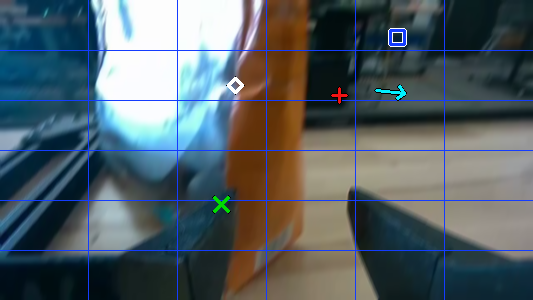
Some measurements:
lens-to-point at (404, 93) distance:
329.0 centimeters
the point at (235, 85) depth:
11.1 centimeters
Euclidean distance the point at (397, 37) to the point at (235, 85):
471.5 centimeters
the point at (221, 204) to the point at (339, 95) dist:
267.0 centimeters
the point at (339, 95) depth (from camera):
260.3 centimeters
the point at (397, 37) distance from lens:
404.7 centimeters
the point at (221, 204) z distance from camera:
8.8 centimeters
